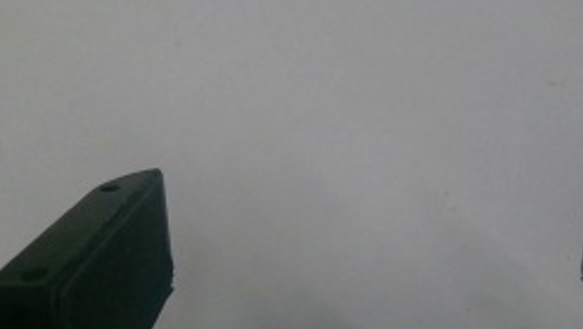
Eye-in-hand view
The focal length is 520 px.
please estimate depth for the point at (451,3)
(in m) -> roughly 0.221 m
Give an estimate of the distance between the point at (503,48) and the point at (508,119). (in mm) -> roughly 41 mm
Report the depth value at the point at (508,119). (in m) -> roughly 0.186 m
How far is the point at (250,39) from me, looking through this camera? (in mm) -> roughly 185 mm
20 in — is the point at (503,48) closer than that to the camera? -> yes
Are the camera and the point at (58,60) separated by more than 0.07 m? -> yes
